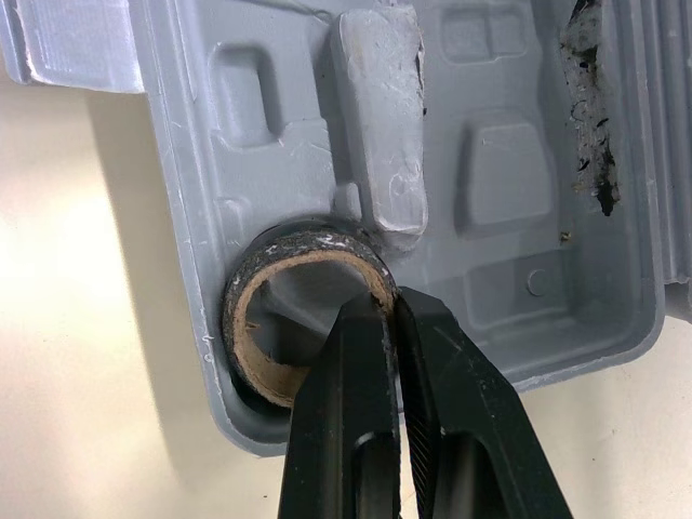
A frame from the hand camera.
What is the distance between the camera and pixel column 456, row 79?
105 mm
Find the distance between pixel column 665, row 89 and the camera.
114 mm
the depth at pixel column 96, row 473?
98 mm
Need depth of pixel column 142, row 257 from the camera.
95 mm
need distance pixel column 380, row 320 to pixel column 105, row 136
70 mm
